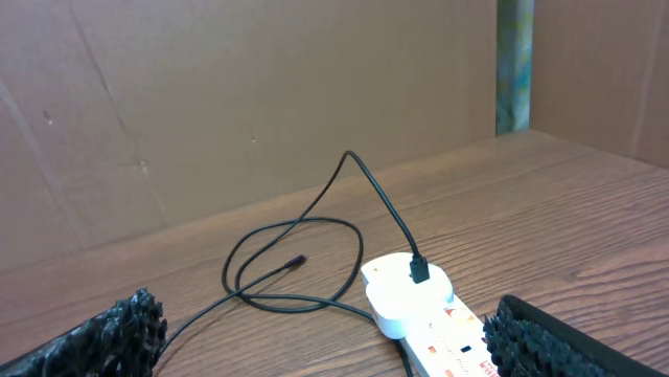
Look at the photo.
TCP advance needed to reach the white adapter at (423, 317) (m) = 0.130
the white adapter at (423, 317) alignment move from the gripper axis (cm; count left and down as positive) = [-7.2, 13.5]
